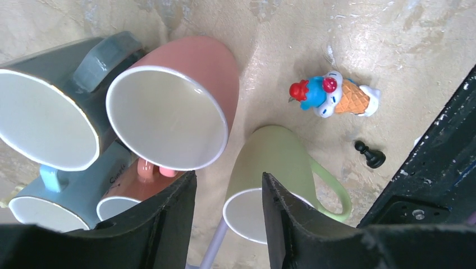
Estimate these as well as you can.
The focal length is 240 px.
If grasping right here misses the pink mug at (x=168, y=120), was the gripper too far to the left or right in the camera view?

Right.

Which is nearer to bumping into the bottom border of the picture: the green mug at (x=280, y=162) or the pink mug at (x=168, y=120)?

The green mug.

If you rotated the image a full 360 degrees, which side of the green mug at (x=280, y=162) would the pink mug at (x=168, y=120) be on, right or left?

Left.

